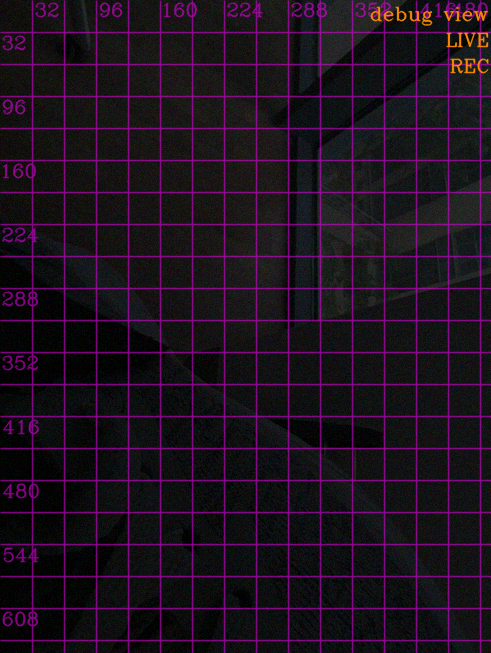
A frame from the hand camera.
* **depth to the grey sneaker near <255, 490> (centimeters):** 9
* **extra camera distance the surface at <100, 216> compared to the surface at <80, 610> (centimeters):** 83
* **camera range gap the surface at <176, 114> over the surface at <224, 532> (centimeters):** 103
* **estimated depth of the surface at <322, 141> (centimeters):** 134
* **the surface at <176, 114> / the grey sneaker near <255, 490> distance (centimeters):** 120
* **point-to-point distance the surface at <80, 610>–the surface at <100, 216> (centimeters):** 92
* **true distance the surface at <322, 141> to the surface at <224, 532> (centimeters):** 145
